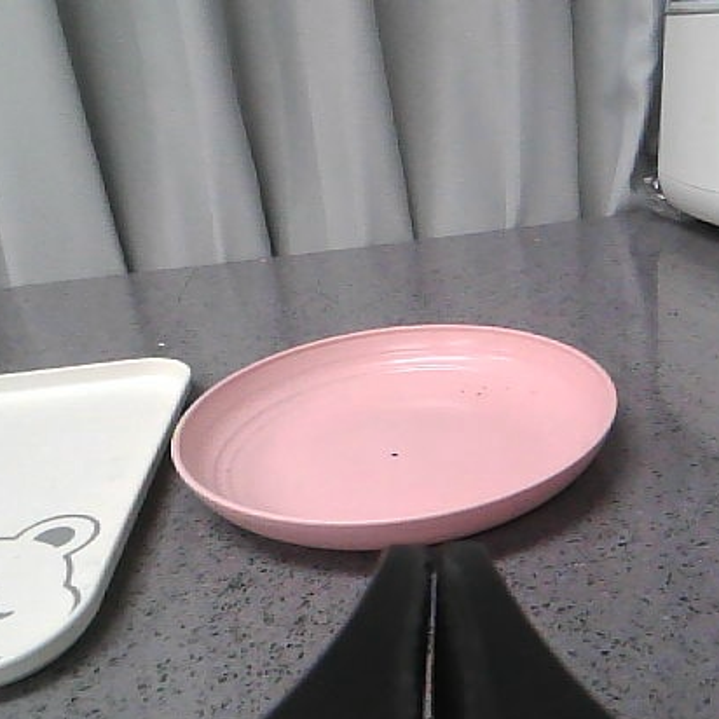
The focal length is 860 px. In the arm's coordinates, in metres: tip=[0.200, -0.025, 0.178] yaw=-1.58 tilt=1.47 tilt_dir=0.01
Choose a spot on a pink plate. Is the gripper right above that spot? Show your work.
Pink plate: pixel (410, 435)
Where the gripper would land: below the picture
Offset right in the picture: about -0.022 m
Offset up in the picture: about 0.264 m
Picture right, in the arm's axes = (cos(yaw), sin(yaw)) = (cos(-1.58), sin(-1.58)) = (-0.009, -1.000)
Picture up, in the arm's axes = (-sin(yaw), cos(yaw)) = (1.000, -0.009)
Move = offset right * picture right + offset up * picture up = -0.022 * (-0.009, -1.000) + 0.264 * (1.000, -0.009) = (0.264, 0.020) m
New position = tip + move = (0.200, -0.025) + (0.264, 0.020) = (0.464, -0.005) m
Length of the move = sqrt(0.264^2 + 0.020^2) = 0.265 m
Lined up (within 0.02 m)? 0.265 >= 0.02, so no
